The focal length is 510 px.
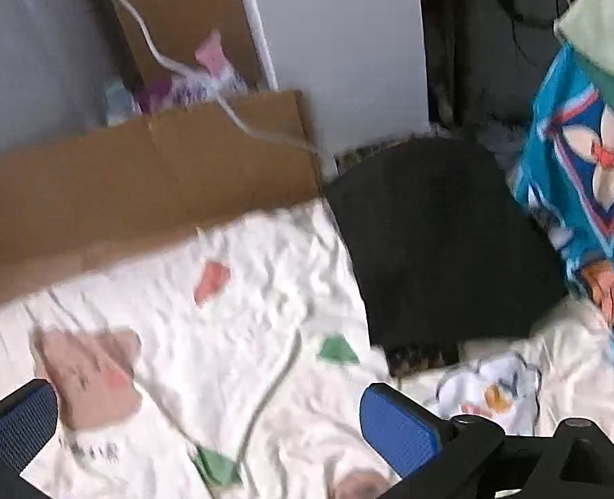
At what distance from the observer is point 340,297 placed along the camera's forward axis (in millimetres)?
686

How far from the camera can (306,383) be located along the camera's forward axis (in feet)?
1.99

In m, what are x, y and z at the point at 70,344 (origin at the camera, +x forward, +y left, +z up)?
(0.696, 0.351, -0.142)

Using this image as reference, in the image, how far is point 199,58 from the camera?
0.80m

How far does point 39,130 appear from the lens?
30.53 inches

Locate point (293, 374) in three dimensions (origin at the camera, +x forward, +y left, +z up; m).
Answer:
(0.618, 0.015, -0.154)

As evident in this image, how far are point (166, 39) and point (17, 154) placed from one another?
36.9 cm

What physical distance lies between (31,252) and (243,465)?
25.37 inches

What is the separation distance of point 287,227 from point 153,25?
1.613 ft

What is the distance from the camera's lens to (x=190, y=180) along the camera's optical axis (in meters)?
0.82

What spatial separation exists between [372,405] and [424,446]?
0.03m

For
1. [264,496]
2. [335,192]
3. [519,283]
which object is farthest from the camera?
[335,192]

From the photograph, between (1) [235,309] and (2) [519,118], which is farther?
(2) [519,118]

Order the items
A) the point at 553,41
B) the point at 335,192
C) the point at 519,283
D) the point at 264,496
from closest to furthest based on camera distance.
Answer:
the point at 264,496, the point at 519,283, the point at 335,192, the point at 553,41

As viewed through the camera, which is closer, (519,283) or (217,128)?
(519,283)

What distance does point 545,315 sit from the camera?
1.944ft

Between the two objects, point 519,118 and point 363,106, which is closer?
point 363,106

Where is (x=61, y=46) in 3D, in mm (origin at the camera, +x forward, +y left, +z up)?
(712, 386, 337)

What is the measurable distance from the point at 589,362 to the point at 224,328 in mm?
490

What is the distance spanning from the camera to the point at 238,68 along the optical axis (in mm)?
967

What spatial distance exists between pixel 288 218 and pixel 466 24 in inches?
19.89

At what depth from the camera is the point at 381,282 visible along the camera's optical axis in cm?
59.0

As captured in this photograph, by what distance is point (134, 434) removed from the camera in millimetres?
576
